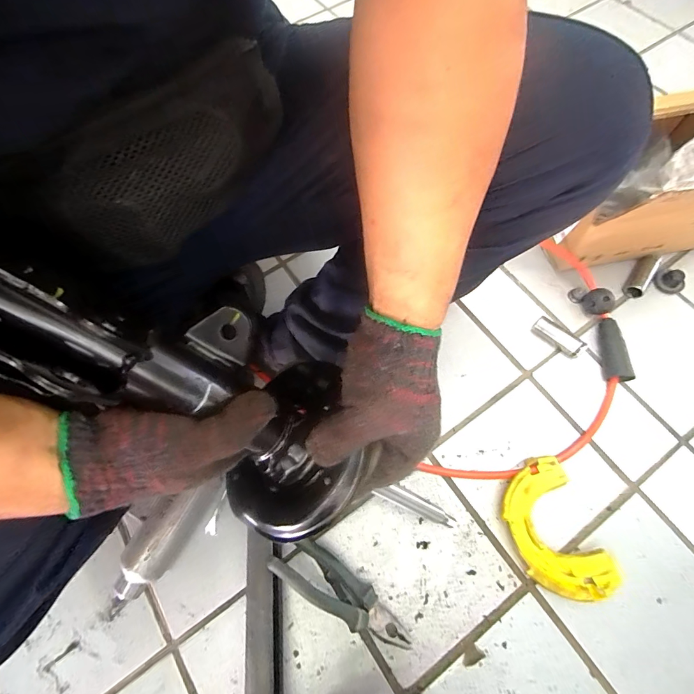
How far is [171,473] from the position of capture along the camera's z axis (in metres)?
0.242

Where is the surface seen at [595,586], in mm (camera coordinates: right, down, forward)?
(322, 311, 480)

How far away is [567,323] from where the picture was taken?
2.126 ft

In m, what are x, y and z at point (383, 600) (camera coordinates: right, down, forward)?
(0.049, 0.340, 0.496)

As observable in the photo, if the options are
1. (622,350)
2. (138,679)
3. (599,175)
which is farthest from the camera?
(622,350)

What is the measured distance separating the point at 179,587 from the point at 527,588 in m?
0.477

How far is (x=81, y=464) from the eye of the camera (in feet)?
0.739

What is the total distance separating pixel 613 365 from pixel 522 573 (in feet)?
1.155

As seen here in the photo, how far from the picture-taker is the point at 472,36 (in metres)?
0.187

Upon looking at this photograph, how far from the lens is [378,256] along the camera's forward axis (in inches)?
10.22

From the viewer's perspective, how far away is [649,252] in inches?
25.57

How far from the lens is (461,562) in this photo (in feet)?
1.681

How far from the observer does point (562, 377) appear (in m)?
0.608

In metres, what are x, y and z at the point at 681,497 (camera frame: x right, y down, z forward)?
(0.529, 0.237, 0.585)

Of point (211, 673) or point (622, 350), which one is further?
point (622, 350)

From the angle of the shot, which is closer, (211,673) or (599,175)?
(599,175)

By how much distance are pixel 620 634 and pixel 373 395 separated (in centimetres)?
54.2

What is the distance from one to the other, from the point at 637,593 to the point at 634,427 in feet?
0.781

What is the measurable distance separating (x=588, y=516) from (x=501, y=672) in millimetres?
236

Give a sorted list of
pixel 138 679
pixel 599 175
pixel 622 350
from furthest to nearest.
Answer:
1. pixel 622 350
2. pixel 138 679
3. pixel 599 175

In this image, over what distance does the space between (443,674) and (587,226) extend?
2.137 feet

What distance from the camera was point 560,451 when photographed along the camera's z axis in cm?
56.4

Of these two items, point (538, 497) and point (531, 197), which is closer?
point (531, 197)
